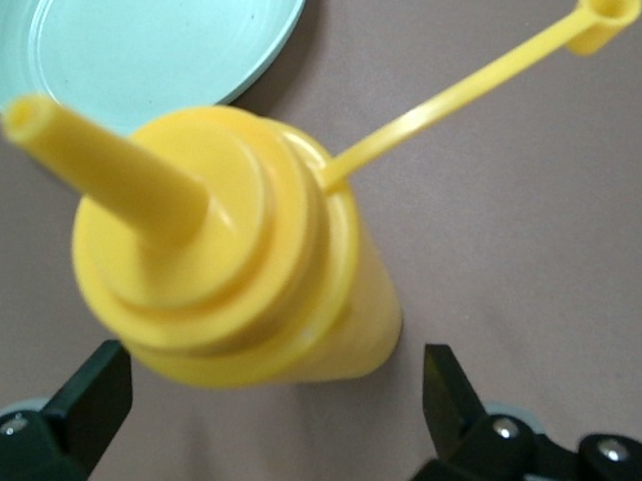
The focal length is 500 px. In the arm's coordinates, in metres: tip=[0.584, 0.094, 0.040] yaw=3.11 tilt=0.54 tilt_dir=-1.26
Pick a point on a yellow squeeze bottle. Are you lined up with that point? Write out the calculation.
Yellow squeeze bottle: at (230, 265)
Spot straight below the gripper: (282, 355)
Offset right in the image: about 0.022 m, ignoring height (the point only appears left of the landing spot because of the viewpoint)
Offset up in the image: about 0.007 m
Image right, in the arm's axes = (cos(yaw), sin(yaw)) = (cos(3.11), sin(3.11)) = (-1.000, 0.032)
Image up, in the arm's axes = (-sin(yaw), cos(yaw)) = (-0.032, -1.000)
Move = offset right * image right + offset up * image up = 0.022 * (-1.000, 0.032) + 0.007 * (-0.032, -1.000) = (-0.022, -0.006) m
Target = tip + move = (0.584, 0.094) + (-0.022, -0.006) = (0.562, 0.088) m
Distance to move = sqrt((-0.022)^2 + (-0.006)^2) = 0.023 m
Lined up (within 0.02 m)? 0.023 >= 0.02, so no
